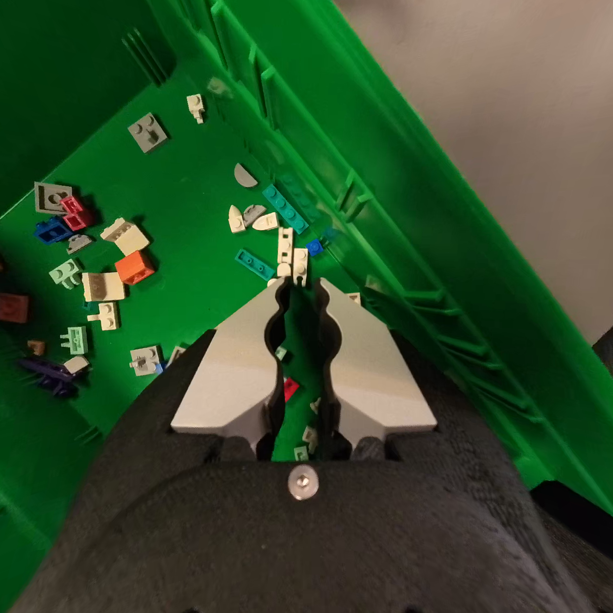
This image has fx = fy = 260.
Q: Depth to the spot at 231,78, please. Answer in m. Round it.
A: 0.10 m
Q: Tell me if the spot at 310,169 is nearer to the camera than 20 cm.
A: yep
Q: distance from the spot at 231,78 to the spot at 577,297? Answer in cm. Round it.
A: 22 cm
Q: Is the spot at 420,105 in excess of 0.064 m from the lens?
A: yep
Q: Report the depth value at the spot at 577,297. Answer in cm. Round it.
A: 16 cm
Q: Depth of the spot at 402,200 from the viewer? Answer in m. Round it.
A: 0.07 m
